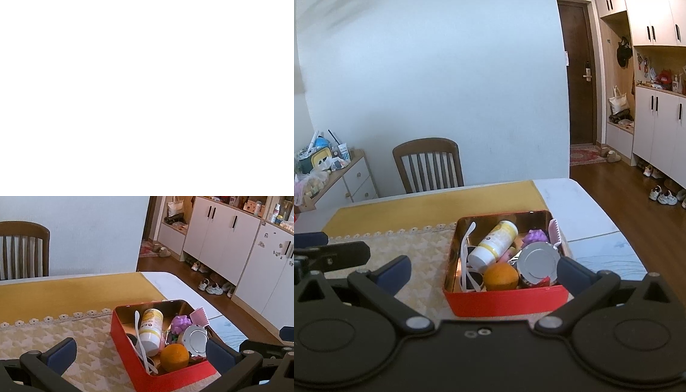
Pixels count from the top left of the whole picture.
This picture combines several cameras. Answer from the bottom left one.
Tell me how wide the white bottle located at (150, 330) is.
4.7 cm.
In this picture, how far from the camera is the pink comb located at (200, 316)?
43.3 cm.
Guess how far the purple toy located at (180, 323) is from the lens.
43.0 cm.
